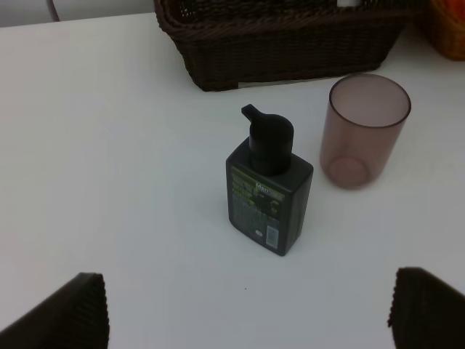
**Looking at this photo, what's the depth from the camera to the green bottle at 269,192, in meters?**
0.330 meters

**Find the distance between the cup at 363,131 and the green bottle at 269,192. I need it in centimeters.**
9.9 centimeters

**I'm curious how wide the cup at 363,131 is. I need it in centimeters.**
6.5 centimeters

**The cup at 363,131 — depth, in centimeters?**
36.2 centimeters

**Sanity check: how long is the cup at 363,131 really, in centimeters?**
11.2 centimeters

